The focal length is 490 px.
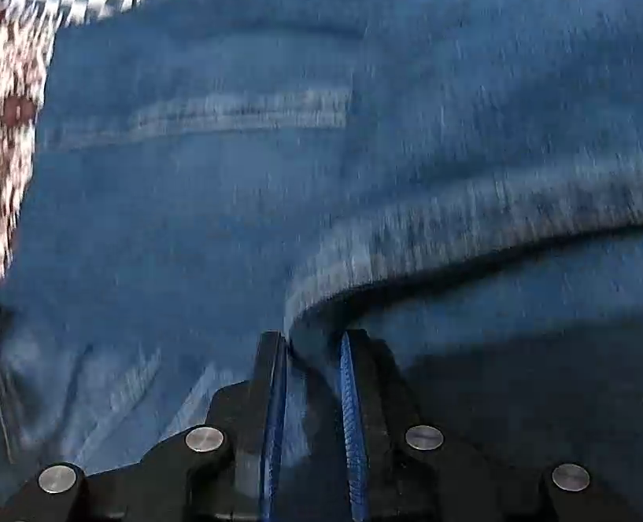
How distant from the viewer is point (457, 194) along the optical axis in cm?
10.4

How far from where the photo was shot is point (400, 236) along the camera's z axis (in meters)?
0.107

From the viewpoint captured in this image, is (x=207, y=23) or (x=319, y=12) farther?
(x=207, y=23)

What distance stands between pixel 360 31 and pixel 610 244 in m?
0.124

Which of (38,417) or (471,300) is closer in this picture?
(471,300)

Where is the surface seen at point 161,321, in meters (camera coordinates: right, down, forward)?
(-0.061, 0.024, 0.179)

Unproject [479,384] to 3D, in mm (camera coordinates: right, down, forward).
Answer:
(39, 31, 112)

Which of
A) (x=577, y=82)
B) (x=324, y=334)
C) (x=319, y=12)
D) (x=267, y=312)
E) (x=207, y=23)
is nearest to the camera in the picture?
(x=577, y=82)

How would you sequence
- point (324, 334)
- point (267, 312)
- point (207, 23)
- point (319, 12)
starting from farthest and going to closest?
point (207, 23) > point (319, 12) > point (267, 312) > point (324, 334)

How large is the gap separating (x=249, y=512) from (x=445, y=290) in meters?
0.072

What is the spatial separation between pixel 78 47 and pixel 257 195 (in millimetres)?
207

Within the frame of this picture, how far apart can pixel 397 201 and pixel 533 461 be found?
7.2 cm

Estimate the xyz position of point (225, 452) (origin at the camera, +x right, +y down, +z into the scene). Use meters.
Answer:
(-0.016, 0.033, 0.077)

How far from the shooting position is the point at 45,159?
26.7cm

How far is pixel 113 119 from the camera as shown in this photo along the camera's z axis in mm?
237

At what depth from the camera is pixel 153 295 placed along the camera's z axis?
0.604 feet

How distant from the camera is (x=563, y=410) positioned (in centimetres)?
10.3

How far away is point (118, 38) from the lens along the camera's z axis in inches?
9.89

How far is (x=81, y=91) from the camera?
0.263 metres

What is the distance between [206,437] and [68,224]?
0.199 metres

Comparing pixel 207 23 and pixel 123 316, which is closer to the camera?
pixel 123 316

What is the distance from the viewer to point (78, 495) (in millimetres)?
64

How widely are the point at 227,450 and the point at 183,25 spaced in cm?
21.6
